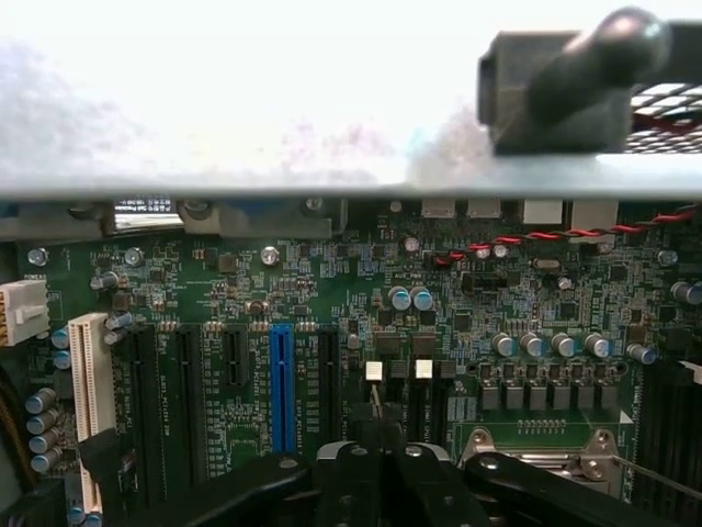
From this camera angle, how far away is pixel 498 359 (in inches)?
7.51

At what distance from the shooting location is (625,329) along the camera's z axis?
18.9 cm

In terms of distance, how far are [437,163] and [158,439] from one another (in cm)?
20.3

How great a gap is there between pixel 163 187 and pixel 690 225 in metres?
0.220

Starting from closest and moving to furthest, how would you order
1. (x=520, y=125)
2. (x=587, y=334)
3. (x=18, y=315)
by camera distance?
(x=520, y=125)
(x=18, y=315)
(x=587, y=334)

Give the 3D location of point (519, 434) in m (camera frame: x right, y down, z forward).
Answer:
(0.077, 0.075, 0.195)

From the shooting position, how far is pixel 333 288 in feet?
0.614

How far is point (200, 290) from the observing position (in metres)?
0.187

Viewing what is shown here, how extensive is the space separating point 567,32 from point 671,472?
9.30 inches

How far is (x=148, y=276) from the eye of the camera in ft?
0.612

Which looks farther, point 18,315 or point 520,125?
point 18,315

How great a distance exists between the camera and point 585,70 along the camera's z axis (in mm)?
30

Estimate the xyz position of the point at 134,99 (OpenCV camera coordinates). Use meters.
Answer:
(-0.016, -0.013, 0.033)

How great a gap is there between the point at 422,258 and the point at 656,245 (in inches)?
3.99

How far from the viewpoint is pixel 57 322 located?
189 millimetres

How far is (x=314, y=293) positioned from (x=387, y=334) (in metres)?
0.036

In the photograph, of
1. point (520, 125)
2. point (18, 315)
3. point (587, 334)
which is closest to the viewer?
point (520, 125)

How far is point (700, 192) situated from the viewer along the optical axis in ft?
0.115

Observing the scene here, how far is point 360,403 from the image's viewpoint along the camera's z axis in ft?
0.628

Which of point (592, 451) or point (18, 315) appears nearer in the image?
point (18, 315)

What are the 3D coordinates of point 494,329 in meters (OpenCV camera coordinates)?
(0.063, 0.027, 0.189)

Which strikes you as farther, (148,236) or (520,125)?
(148,236)

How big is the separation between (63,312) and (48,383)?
3.5 centimetres
